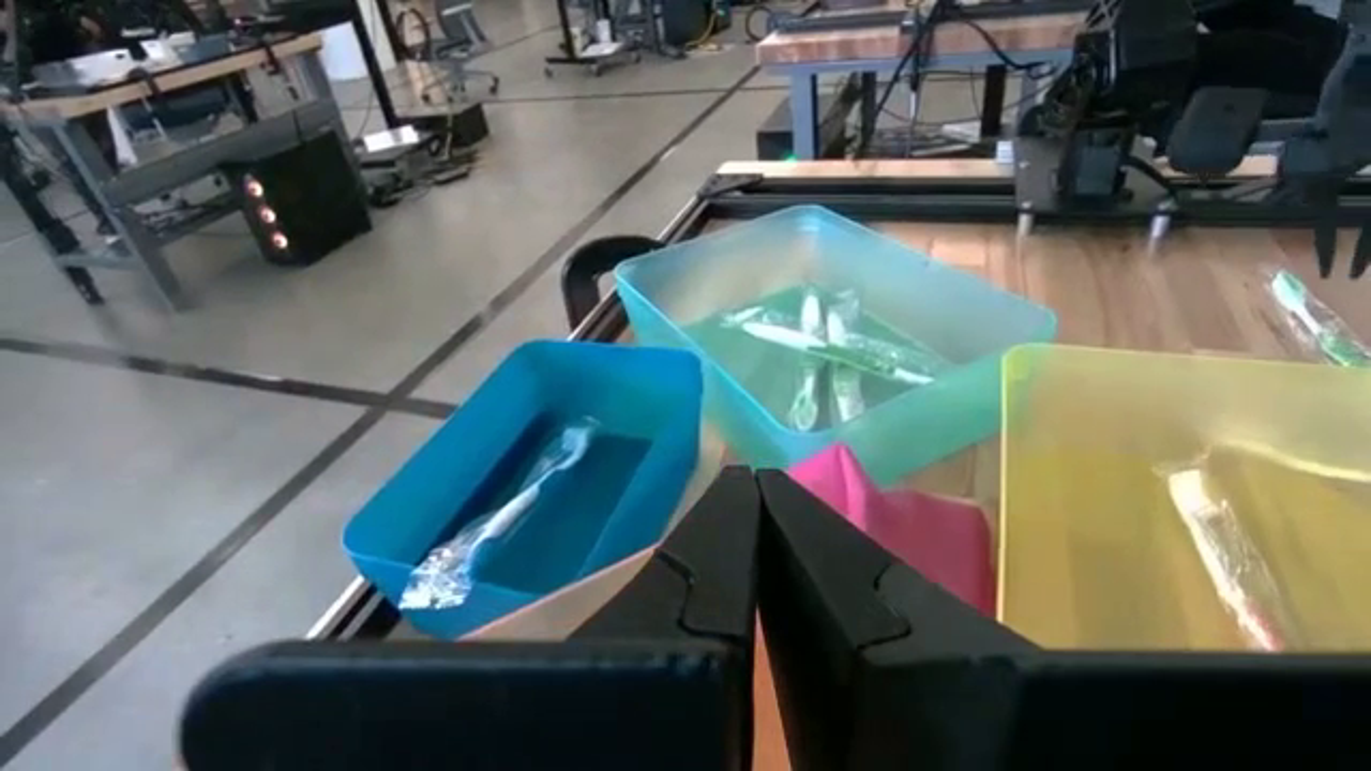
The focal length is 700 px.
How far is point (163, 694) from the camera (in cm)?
134.6
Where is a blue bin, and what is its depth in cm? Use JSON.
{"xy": [564, 382], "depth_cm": 45.5}
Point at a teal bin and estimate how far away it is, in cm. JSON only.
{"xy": [797, 253], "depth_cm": 58.6}
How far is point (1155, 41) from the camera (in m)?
0.527
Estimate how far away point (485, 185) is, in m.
3.902
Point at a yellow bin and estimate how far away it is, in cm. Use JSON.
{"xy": [1187, 480], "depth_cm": 34.8}
